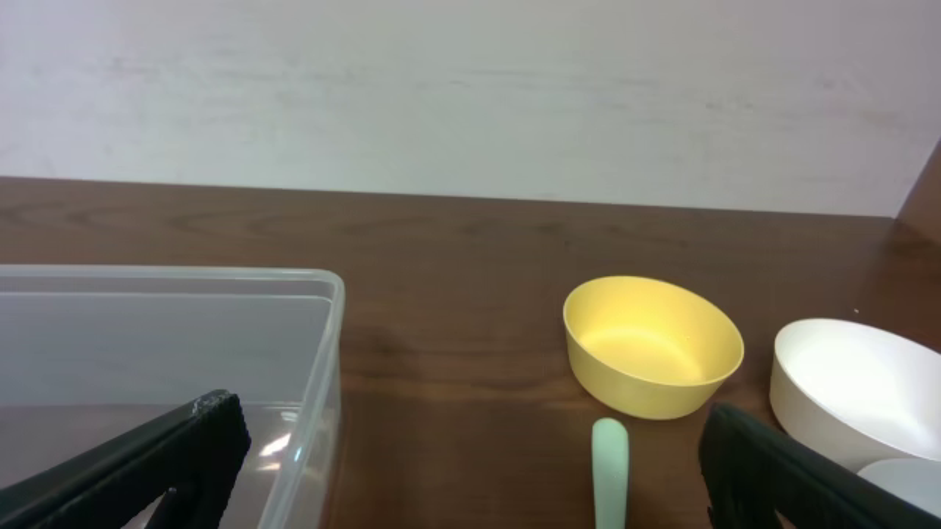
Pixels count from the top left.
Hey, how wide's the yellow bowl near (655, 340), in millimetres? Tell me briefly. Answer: Measured across, the yellow bowl near (655, 340) comes to 113 millimetres.
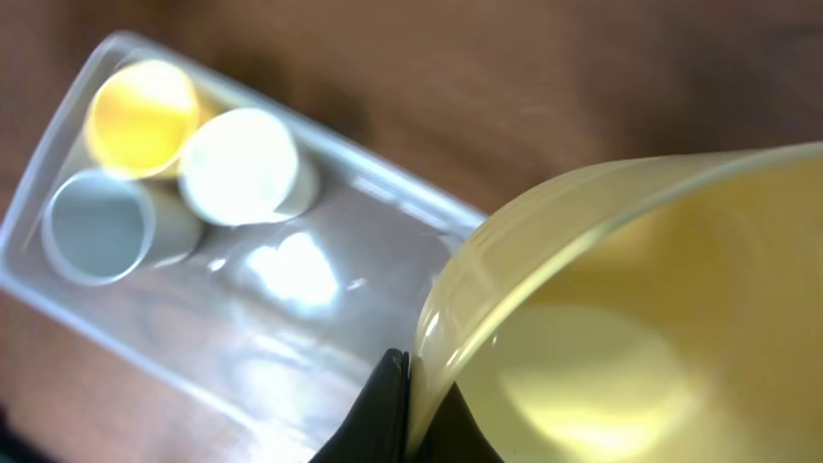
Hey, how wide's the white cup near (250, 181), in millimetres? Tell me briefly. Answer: Measured across, the white cup near (250, 181) comes to 85 millimetres.
